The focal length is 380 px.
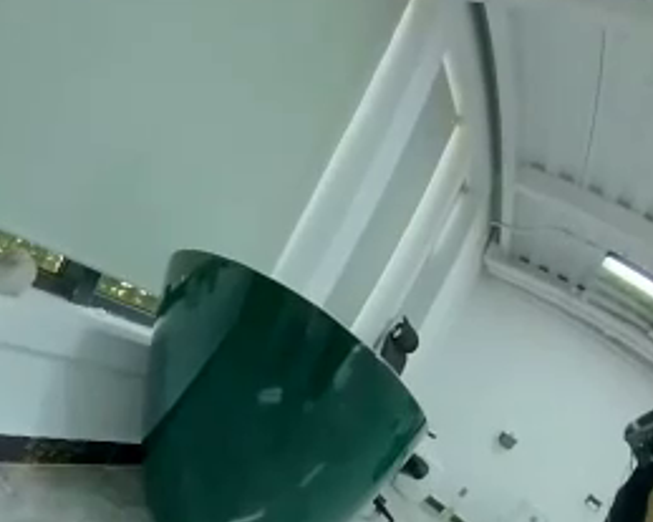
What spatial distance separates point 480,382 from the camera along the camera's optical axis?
4262 mm

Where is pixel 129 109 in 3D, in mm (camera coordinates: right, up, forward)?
(-462, 426, 948)

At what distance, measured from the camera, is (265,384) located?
2.045 ft

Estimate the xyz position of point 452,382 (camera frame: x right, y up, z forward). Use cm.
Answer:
(142.1, -121.2, 430.5)

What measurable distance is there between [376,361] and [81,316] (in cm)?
72.6

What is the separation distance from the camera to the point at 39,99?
2.418 ft

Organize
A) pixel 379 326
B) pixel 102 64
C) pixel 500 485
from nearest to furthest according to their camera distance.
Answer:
pixel 102 64
pixel 379 326
pixel 500 485

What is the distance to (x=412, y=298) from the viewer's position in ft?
10.979

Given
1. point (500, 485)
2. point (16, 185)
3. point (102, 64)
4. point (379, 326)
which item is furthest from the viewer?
point (500, 485)

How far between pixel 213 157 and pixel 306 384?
0.875m

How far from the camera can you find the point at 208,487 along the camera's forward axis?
2.227 ft

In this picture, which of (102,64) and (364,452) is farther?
(102,64)

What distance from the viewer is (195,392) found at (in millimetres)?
677

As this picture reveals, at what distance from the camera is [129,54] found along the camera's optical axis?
91.5 centimetres

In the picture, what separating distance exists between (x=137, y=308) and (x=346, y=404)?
91.8 cm

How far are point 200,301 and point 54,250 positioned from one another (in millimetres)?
487

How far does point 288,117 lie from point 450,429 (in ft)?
12.260

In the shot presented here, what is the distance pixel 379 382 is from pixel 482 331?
4225mm

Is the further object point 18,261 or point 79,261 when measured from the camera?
point 79,261

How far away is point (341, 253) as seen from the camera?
1820mm

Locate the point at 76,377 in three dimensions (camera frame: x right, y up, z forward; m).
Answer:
(-0.606, -0.260, 0.783)

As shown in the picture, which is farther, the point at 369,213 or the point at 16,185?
the point at 369,213

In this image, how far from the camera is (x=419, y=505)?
3.494 metres
